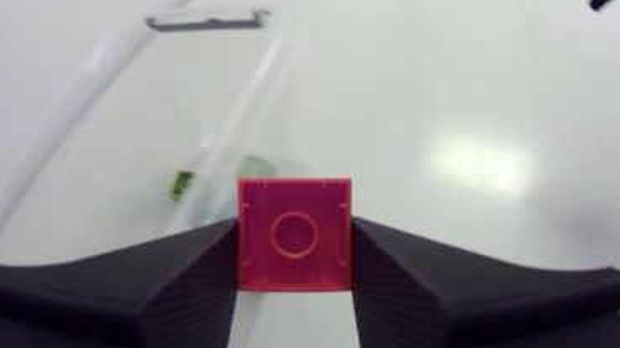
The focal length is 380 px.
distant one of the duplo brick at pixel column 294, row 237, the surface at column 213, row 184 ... surface at column 213, row 184
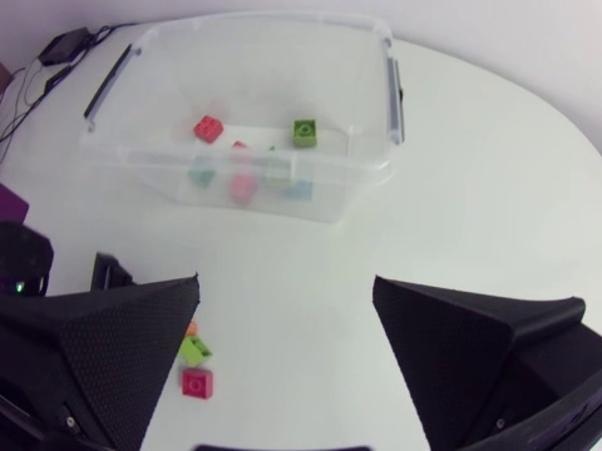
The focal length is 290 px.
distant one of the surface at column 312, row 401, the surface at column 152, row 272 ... surface at column 152, row 272
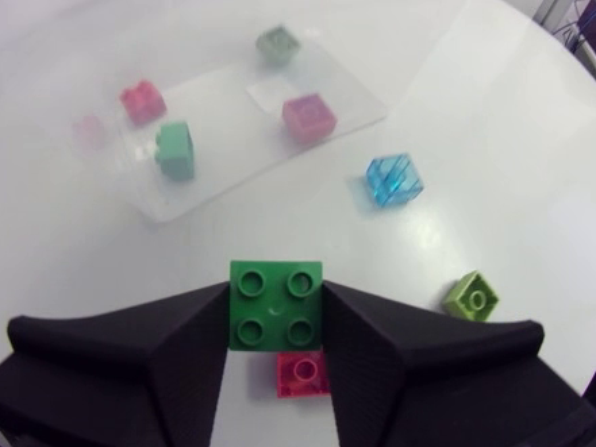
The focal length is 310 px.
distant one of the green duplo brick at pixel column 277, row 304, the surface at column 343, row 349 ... green duplo brick at pixel column 277, row 304
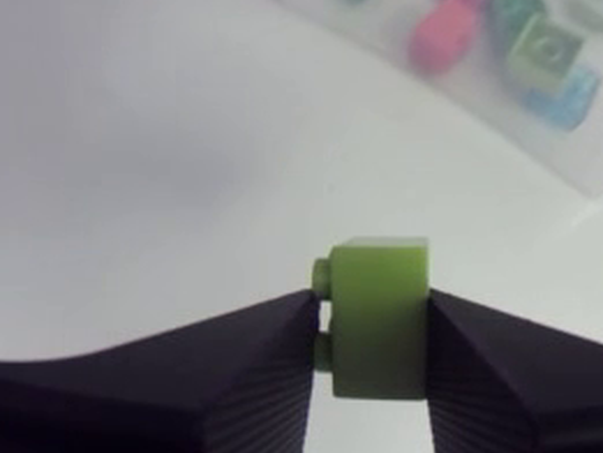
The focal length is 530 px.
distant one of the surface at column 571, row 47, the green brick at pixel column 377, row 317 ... surface at column 571, row 47
